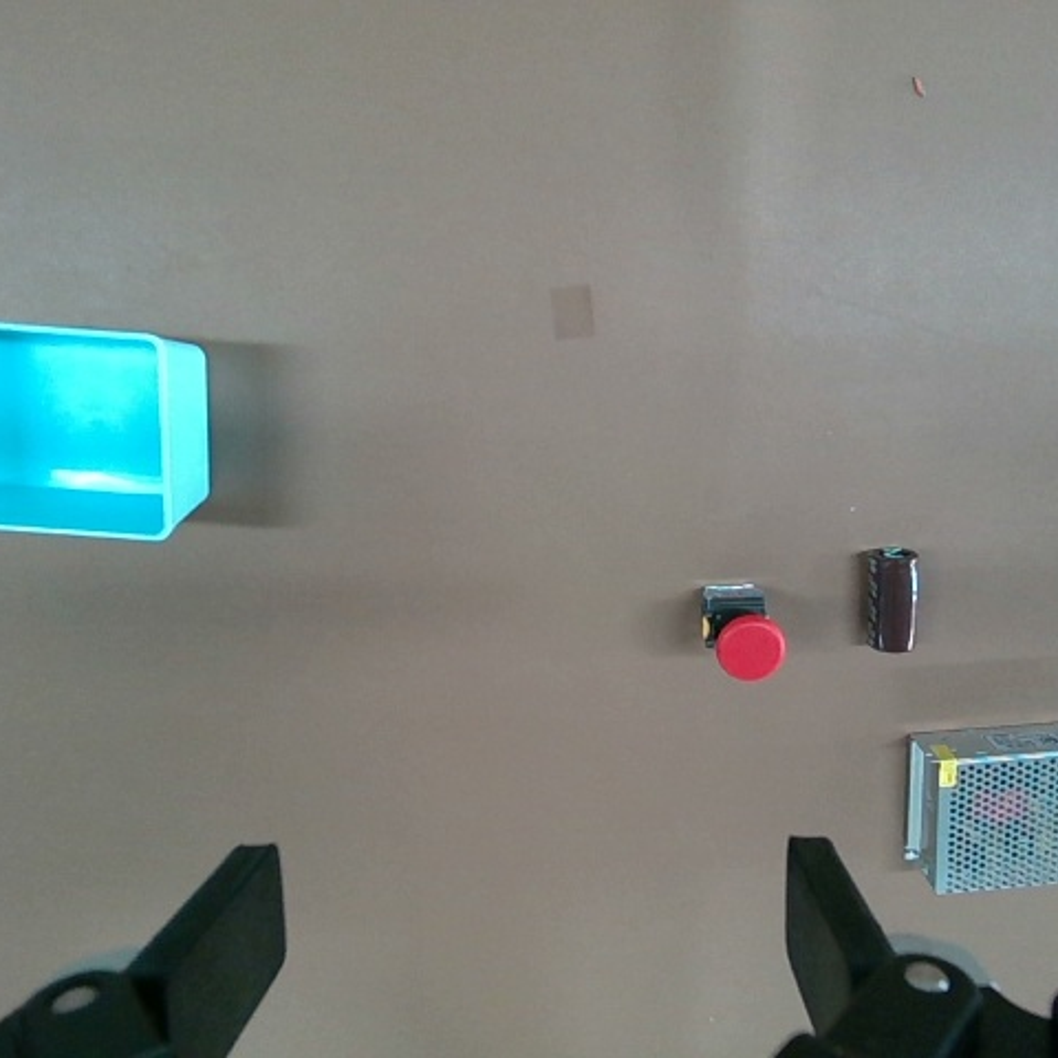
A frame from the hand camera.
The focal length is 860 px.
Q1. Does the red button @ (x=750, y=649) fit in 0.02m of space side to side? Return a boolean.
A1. false

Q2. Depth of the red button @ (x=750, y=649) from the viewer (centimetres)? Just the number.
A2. 48.0

